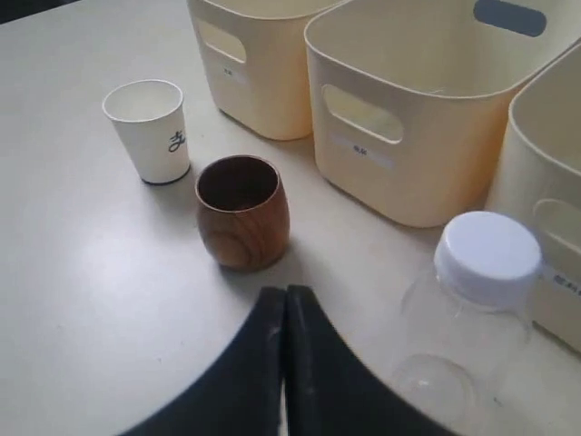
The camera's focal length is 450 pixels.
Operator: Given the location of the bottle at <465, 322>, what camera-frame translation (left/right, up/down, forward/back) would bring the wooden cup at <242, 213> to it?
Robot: right: 11.2 cm, then down: 4.6 cm, then back: 11.2 cm
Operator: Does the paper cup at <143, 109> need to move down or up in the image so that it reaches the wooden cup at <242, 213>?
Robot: down
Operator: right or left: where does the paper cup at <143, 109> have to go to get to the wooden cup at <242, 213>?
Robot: right
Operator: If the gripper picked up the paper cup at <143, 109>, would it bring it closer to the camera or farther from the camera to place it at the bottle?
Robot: closer
